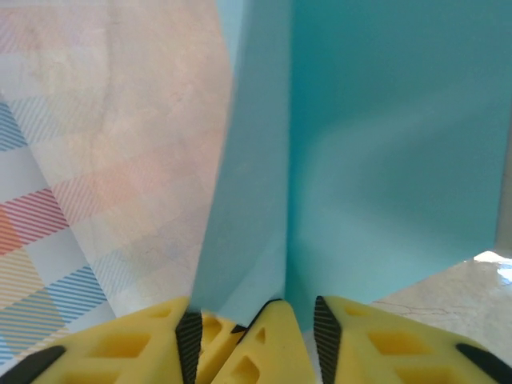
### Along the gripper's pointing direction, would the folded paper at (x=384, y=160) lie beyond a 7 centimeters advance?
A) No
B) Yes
A) No

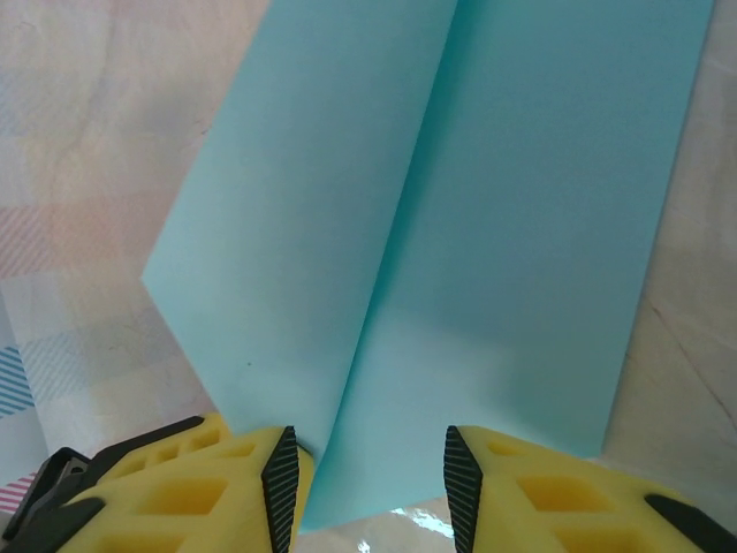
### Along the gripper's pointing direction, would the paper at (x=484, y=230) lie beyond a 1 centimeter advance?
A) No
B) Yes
B) Yes

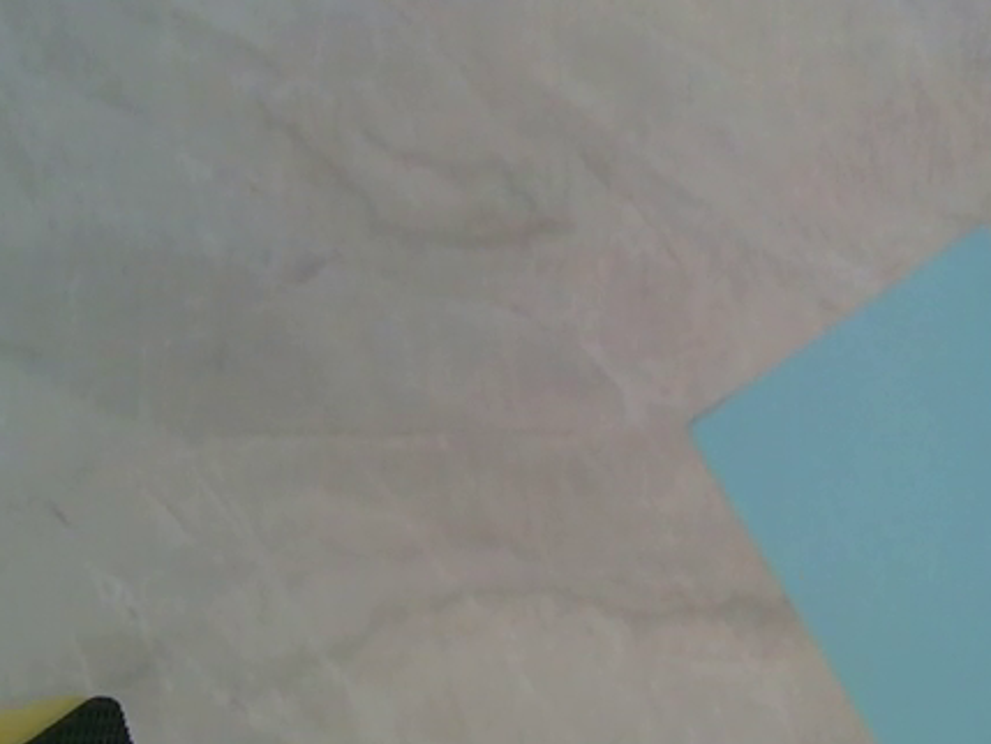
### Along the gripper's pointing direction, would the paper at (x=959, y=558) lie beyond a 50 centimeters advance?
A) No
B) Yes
A) No

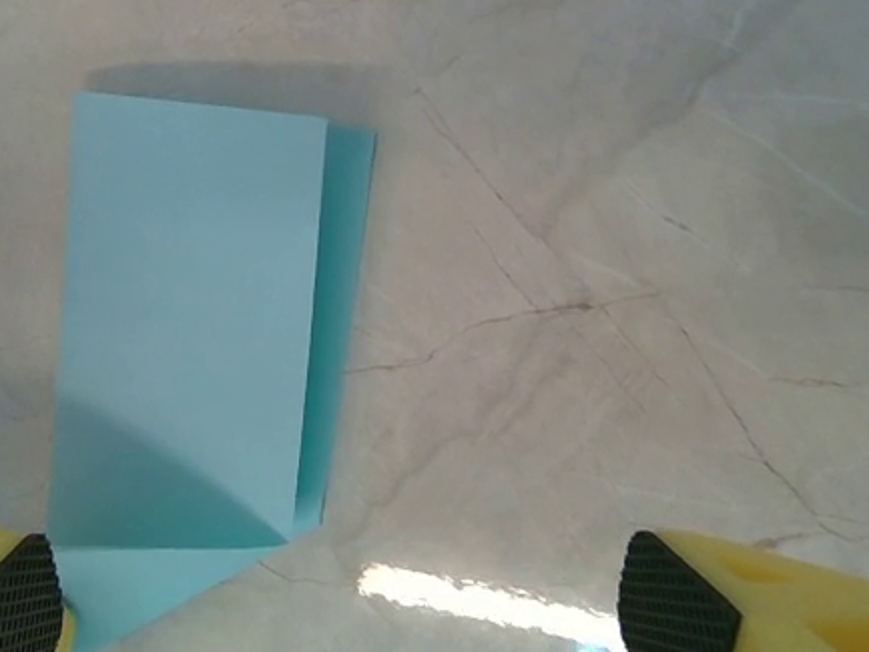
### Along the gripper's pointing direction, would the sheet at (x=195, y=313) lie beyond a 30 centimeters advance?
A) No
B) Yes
A) No

